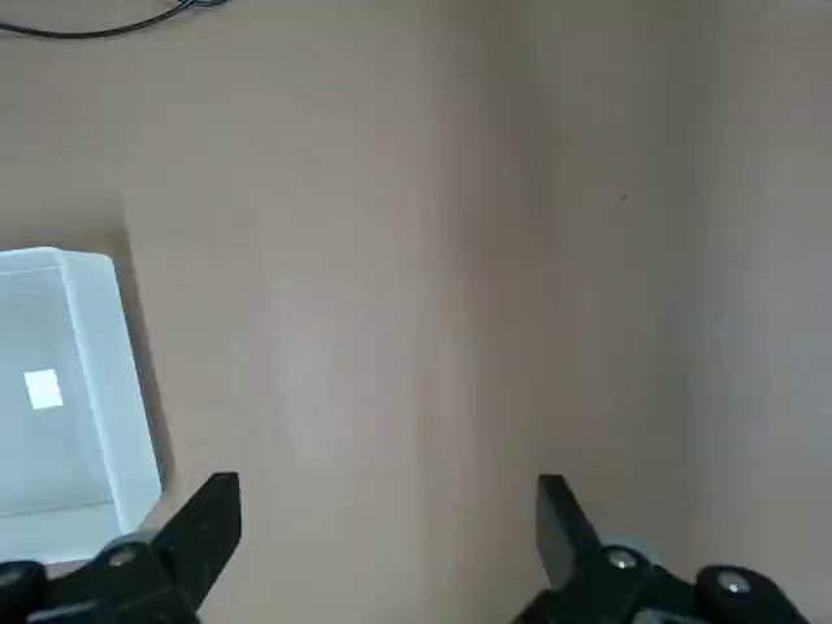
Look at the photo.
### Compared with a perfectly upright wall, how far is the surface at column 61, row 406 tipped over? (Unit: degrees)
89 degrees.

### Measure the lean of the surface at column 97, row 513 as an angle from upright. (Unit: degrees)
7 degrees.

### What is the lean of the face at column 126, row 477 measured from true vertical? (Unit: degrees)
6 degrees.

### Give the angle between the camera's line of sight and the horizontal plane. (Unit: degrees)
83 degrees.

